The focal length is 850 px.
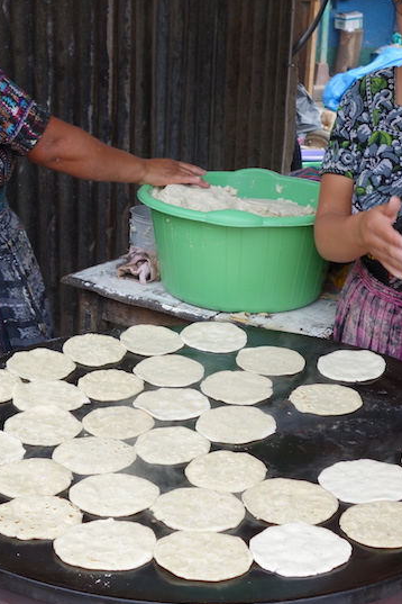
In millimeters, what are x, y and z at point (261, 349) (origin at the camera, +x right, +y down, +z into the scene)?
(145, 113, 2051)

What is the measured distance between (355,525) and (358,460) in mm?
209

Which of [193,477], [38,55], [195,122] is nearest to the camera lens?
[193,477]

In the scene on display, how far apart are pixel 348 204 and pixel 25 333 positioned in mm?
1123

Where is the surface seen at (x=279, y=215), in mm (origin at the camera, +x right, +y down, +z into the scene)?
(229, -255, 2495)

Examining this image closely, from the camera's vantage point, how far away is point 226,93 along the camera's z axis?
16.5ft

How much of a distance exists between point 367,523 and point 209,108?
3830 mm

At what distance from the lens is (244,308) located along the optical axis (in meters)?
2.47

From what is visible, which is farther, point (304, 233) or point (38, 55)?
point (38, 55)

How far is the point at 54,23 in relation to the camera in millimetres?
3670

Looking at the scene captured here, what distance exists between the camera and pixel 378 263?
2.20m

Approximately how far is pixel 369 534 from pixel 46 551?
1.65ft

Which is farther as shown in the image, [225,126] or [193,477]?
[225,126]

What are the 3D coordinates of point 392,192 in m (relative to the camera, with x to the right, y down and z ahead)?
(0.47, -0.27, 2.08)

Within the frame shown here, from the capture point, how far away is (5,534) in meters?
1.33

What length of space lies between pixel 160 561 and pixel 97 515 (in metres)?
0.18

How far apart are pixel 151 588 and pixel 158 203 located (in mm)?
1390

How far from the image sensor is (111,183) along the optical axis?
4184mm

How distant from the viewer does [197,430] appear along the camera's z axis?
169 centimetres

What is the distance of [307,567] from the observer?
126cm

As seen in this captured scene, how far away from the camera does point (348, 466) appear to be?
1.55m

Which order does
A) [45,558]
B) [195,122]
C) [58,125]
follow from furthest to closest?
[195,122], [58,125], [45,558]

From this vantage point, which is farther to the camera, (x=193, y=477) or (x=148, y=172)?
(x=148, y=172)
